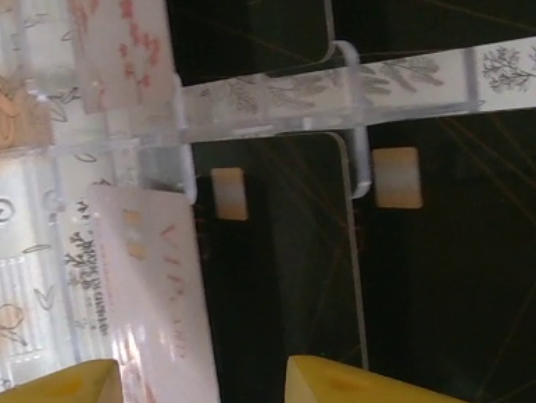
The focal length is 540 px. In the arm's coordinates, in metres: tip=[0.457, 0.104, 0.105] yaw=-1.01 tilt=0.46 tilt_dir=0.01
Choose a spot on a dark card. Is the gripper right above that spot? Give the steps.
Dark card: at (275, 242)
Spot straight below the gripper: (134, 272)
Offset right in the picture ≈ 0.017 m
Offset up in the picture ≈ 0.022 m
Picture right, in the arm's axes = (cos(yaw), sin(yaw)) = (cos(-1.01), sin(-1.01)) = (0.532, -0.847)
Picture up, in the arm's axes = (-sin(yaw), cos(yaw)) = (0.847, 0.532)
Move = offset right × picture right + offset up × picture up = 0.017 × (0.532, -0.847) + 0.022 × (0.847, 0.532) = (0.028, -0.003) m
New position = tip + move = (0.457, 0.104) + (0.028, -0.003) = (0.485, 0.101) m
Length of the move = √(0.028² + (-0.003)²) = 0.028 m
Lined up (within 0.02 m)? 0.028 ≥ 0.02, so no
